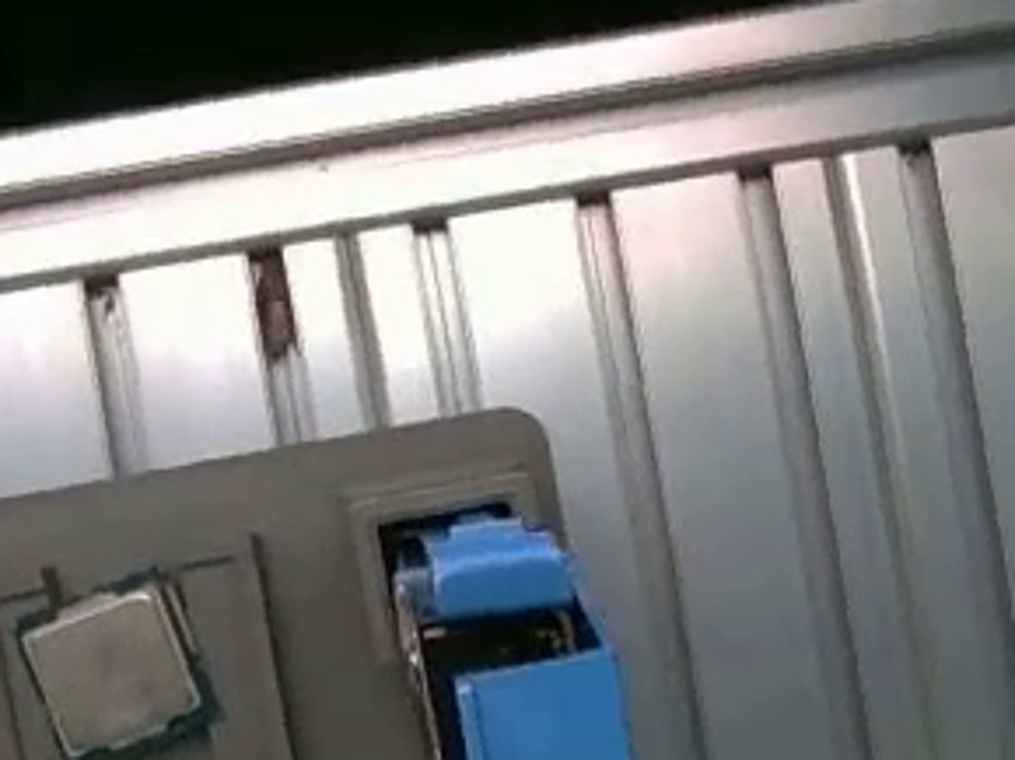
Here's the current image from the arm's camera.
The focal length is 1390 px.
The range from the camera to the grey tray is 12.5 inches.
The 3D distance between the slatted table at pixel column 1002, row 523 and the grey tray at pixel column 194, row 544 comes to 7.6 inches.
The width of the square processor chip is 1.4 inches.
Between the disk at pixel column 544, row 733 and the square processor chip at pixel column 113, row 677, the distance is 6.4 inches.
